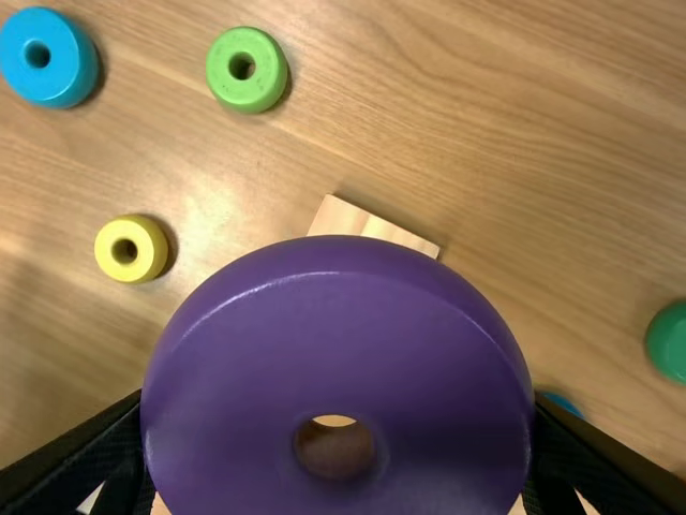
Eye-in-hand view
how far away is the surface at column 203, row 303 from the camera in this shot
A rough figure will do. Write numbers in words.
Seven centimetres.
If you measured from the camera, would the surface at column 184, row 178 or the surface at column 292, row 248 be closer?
The surface at column 292, row 248.
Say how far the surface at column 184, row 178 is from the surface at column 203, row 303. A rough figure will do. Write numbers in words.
Twenty-five centimetres.
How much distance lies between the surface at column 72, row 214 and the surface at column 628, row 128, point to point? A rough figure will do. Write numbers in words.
Thirty-nine centimetres.
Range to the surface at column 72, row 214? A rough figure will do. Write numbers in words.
Thirty centimetres.
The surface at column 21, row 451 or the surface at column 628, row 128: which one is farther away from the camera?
The surface at column 21, row 451.
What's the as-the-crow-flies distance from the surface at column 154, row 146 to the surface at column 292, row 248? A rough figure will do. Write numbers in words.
Twenty-six centimetres.
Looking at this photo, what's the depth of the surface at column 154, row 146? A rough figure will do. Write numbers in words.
Twenty-nine centimetres.
